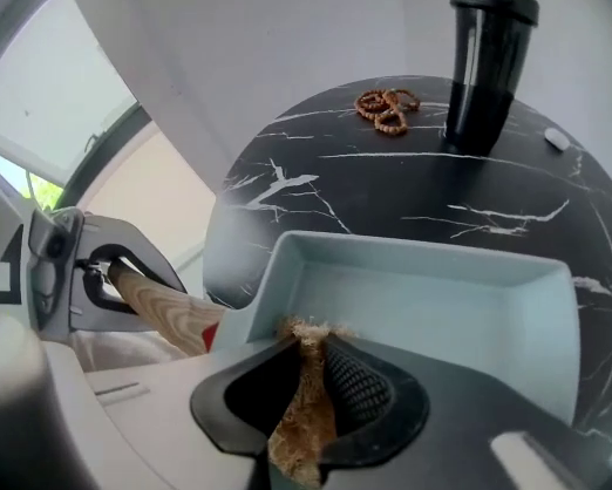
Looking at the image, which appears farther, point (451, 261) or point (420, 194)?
point (420, 194)

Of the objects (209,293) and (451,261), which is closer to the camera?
(451,261)

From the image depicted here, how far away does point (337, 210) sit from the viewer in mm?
162

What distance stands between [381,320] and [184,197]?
1.06m

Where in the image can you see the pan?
(461, 306)

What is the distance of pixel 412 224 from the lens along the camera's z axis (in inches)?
5.26

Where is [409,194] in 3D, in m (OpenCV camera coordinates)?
(0.097, -0.048, 0.149)

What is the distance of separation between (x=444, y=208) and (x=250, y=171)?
243 millimetres

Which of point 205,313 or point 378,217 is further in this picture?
point 378,217

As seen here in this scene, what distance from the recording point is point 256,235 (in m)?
0.18

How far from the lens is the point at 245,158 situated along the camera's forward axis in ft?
0.88

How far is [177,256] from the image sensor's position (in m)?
1.02

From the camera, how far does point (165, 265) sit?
0.13 meters

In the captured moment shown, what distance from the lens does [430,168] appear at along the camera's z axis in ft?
0.52

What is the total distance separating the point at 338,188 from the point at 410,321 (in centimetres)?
13.7

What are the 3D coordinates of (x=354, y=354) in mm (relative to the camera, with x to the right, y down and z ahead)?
(23, 53, 75)

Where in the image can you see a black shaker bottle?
[485, 52]

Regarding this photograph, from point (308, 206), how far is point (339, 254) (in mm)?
73

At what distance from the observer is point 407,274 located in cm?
11.3

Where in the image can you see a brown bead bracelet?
(386, 108)
